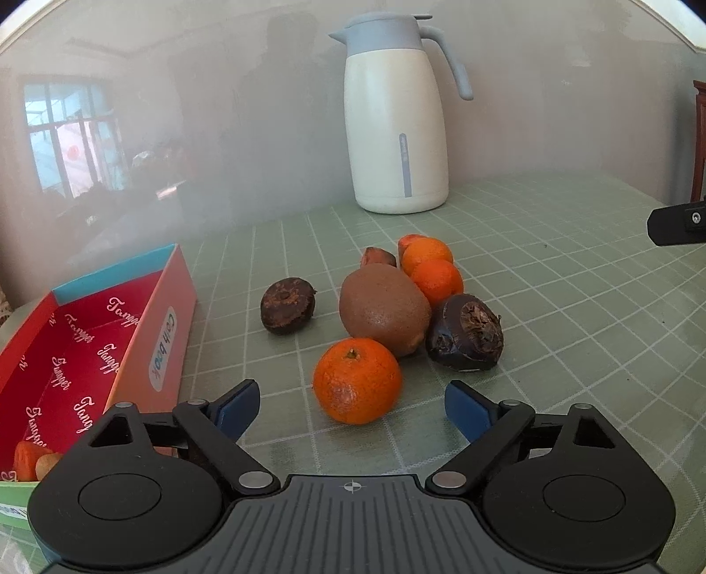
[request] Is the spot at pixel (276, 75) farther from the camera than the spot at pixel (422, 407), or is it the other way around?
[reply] The spot at pixel (276, 75), I'd say.
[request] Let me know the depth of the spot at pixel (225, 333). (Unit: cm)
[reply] Close to 24.0 cm.
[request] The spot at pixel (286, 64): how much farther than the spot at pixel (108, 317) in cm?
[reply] The spot at pixel (286, 64) sits 10.8 cm further back.
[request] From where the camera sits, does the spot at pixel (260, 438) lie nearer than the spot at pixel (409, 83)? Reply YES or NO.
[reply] YES
